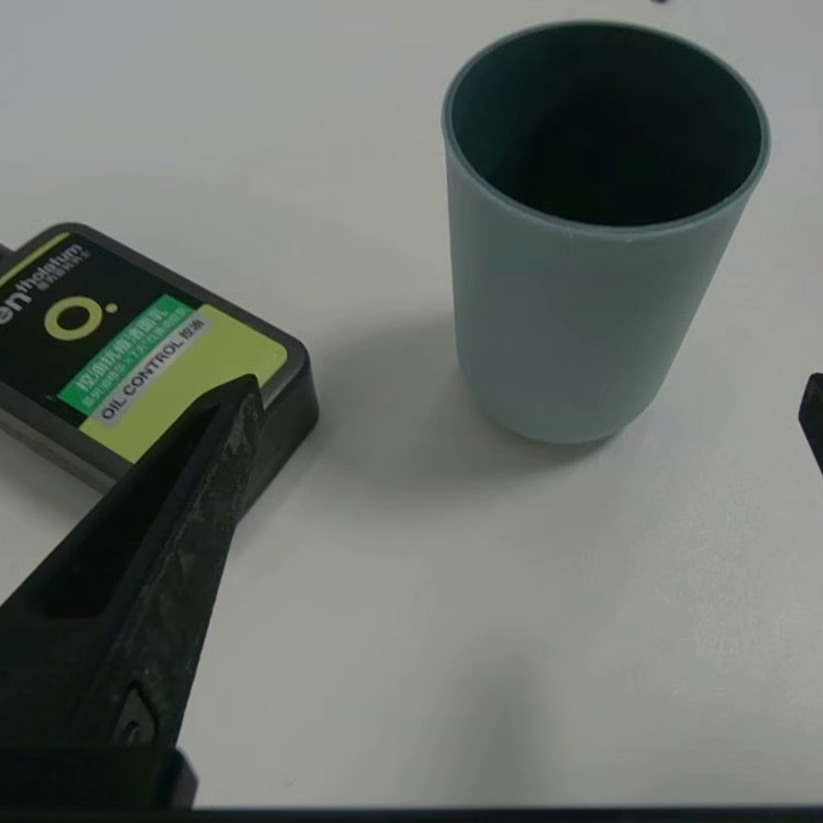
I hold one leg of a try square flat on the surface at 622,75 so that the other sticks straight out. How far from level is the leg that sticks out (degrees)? 5 degrees
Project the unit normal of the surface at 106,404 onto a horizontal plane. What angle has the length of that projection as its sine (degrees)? 4 degrees
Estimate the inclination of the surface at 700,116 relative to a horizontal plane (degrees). 90 degrees
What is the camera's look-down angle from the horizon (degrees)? 60 degrees
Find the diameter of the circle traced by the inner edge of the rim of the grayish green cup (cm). 7.3 cm
